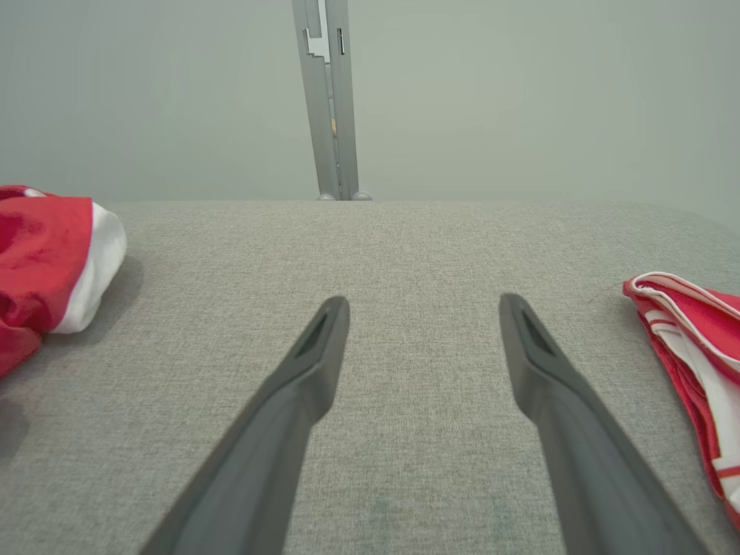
Q: In this picture, how far from the camera is the point at column 97, row 361, in mm?
A: ~222 millimetres
Q: In this picture, how far from the camera is the point at column 662, row 105, in mm?
A: ~594 millimetres
Q: In this picture, how far from the camera is the point at column 178, row 438, in mm?
A: ~182 millimetres
Q: In this picture, how far from the camera is the point at column 201, row 245, in mm?
A: ~319 millimetres
Q: In this picture, how far from the camera is the point at column 657, row 86, in mm?
A: ~578 millimetres
Q: In this picture, how far from the camera is the point at column 587, row 119, in mm?
A: ~616 millimetres
Q: What's the camera's distance to the point at column 405, row 281, in mm?
A: ~268 millimetres
